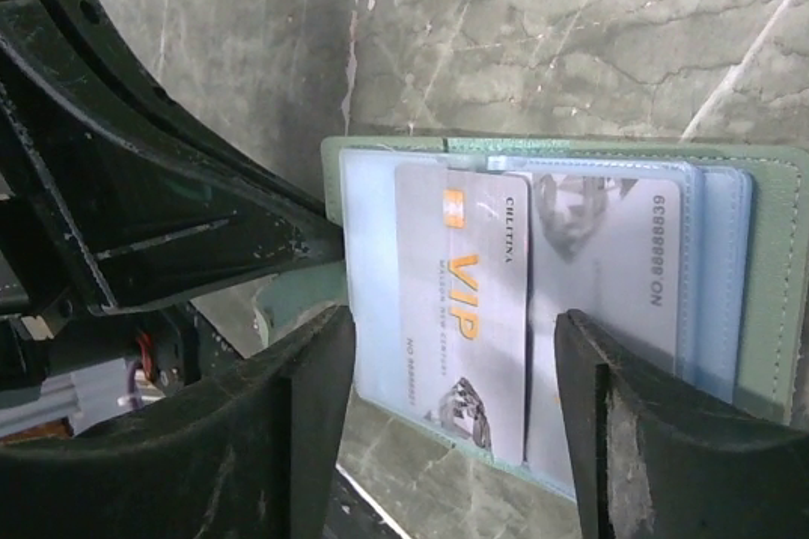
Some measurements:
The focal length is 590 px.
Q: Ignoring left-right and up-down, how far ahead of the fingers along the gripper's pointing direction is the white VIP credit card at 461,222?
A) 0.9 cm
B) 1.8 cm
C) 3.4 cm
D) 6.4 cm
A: C
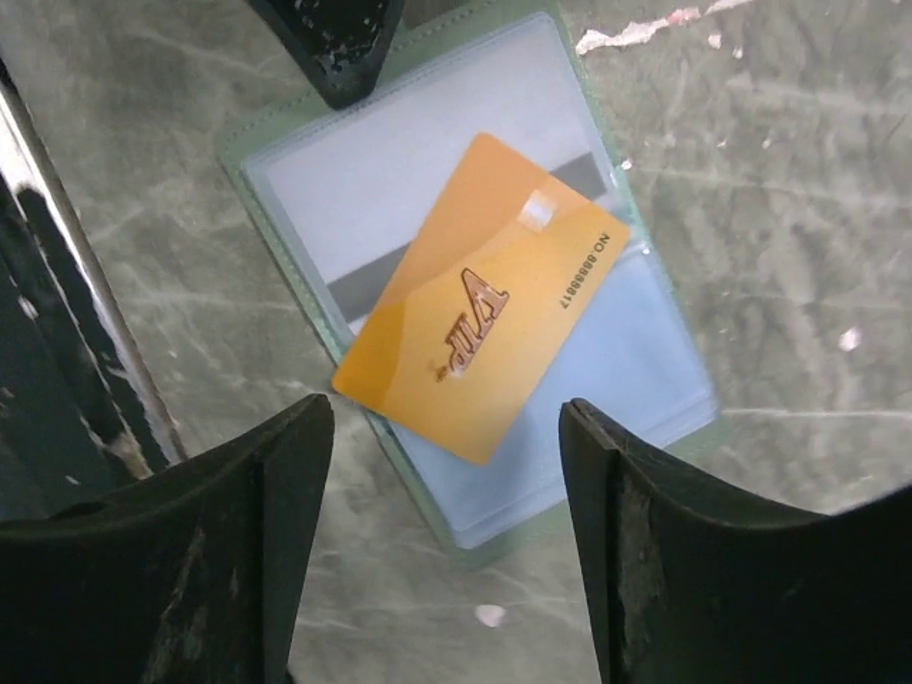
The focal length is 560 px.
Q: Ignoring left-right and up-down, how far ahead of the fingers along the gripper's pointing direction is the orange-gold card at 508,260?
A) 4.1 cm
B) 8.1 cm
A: A
